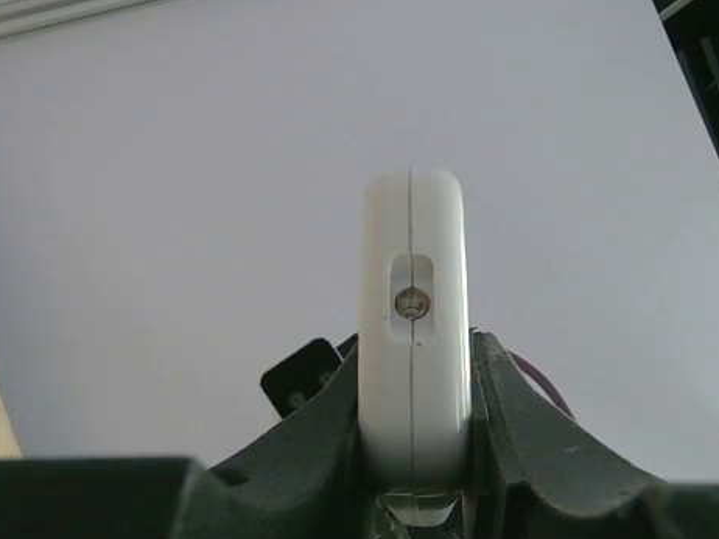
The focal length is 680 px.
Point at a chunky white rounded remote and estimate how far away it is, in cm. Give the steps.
Location: (411, 290)
Endpoints: (358, 348), (467, 348)
Apparent size = 467 - 358 = 109 px
True size ≈ 1.7 cm
Distance = focal length × true size / apparent size = 680 × 1.7 / 109 = 10.6 cm
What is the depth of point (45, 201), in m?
0.750
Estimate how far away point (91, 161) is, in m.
0.765
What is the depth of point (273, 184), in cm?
80.7
